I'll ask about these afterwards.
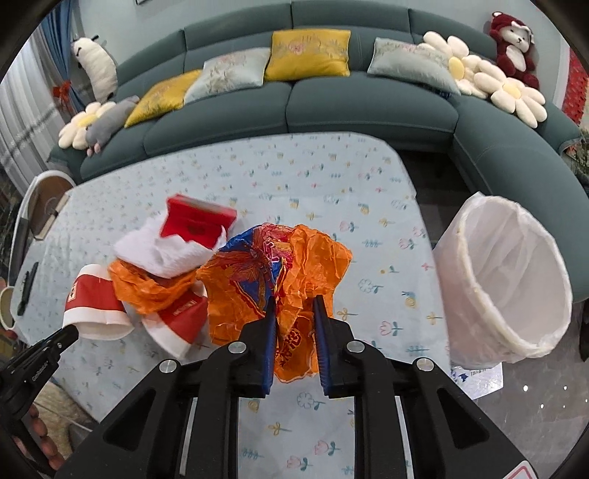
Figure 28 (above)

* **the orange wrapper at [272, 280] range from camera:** 4.3 in
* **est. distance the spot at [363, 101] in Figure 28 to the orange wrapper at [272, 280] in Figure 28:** 33.0 in
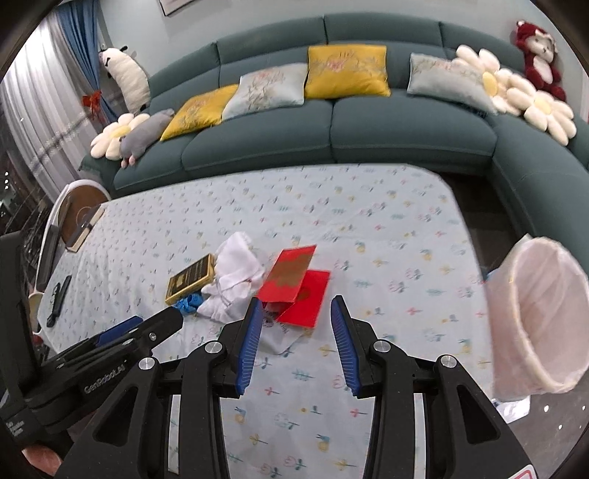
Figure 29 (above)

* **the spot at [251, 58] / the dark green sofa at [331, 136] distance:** 35.9 in
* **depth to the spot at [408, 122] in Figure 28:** 27.2 in
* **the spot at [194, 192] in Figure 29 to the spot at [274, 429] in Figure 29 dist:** 20.4 in
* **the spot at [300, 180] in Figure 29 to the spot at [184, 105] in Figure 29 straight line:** 46.2 in
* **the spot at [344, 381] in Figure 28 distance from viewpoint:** 2.5 in
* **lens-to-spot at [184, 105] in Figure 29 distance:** 42.0 in
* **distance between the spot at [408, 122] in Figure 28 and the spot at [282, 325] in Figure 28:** 34.9 in
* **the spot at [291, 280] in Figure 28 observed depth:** 4.4 in
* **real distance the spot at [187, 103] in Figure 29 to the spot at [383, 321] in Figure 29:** 58.8 in
